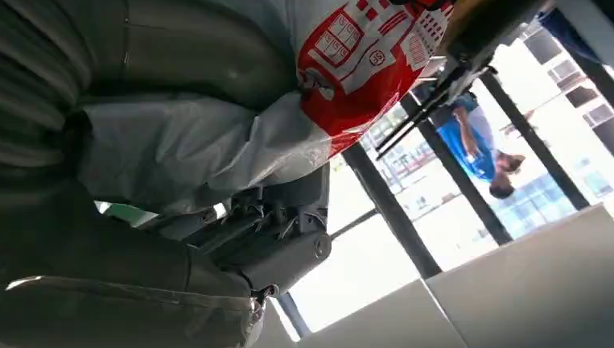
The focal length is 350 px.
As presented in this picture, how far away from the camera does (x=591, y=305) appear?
2118 mm

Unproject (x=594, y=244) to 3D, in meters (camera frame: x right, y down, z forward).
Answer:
(1.738, 0.428, 2.114)

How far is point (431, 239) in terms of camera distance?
116.97 inches

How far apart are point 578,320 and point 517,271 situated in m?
0.417

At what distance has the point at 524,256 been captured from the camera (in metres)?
2.259

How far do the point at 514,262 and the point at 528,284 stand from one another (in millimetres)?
160

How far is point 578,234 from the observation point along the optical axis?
2144 mm

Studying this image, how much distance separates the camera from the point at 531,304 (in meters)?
2.246

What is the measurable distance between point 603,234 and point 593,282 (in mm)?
296

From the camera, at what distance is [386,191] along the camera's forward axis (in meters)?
3.098

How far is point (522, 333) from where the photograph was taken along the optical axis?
2.274m

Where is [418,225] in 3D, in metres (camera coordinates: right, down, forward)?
(0.963, 0.443, 3.014)

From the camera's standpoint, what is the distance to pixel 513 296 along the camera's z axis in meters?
2.289

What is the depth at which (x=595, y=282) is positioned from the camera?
2.107m

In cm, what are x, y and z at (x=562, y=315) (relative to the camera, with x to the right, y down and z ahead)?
(160.1, 88.9, 217.9)
